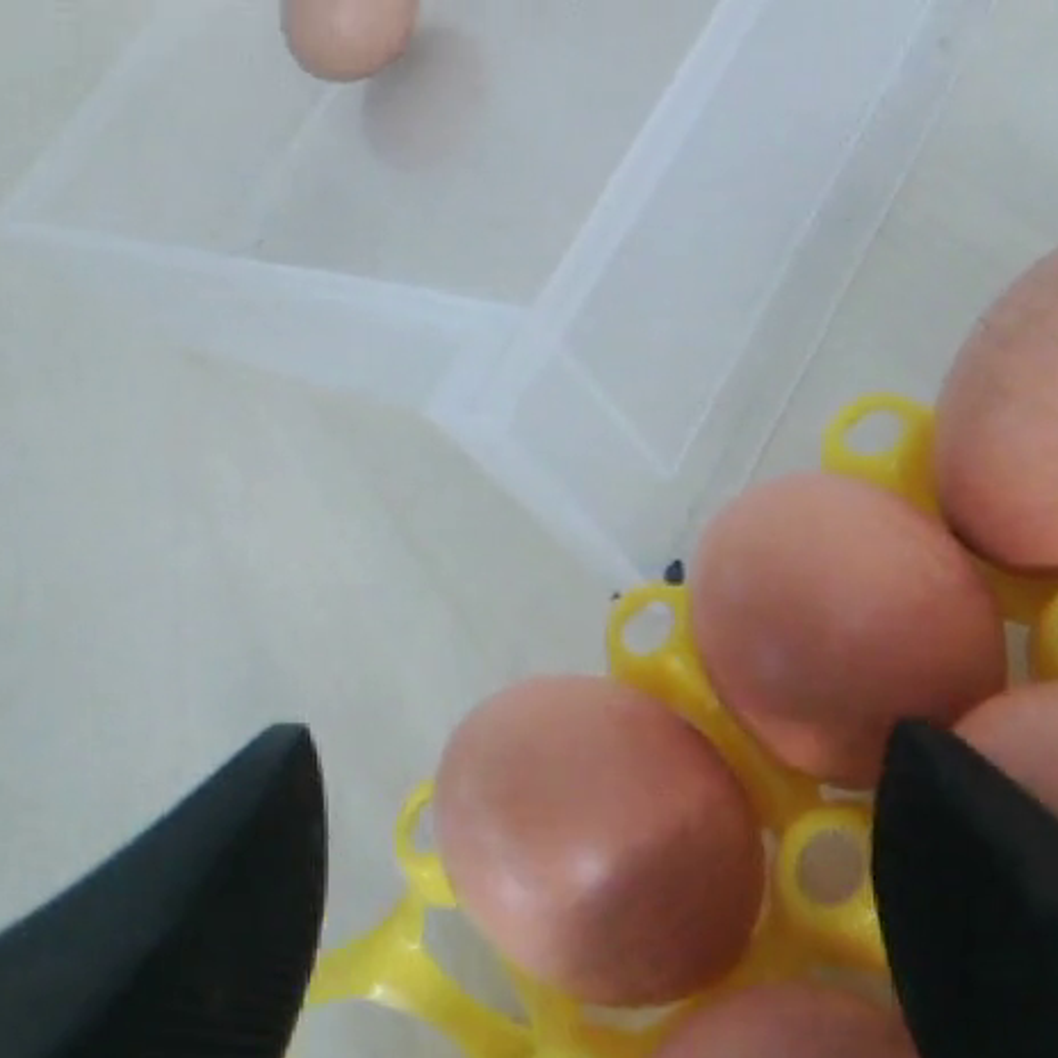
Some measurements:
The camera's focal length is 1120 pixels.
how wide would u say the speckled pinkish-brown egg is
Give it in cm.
around 4.9 cm
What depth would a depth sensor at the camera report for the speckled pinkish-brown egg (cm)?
around 15.0 cm
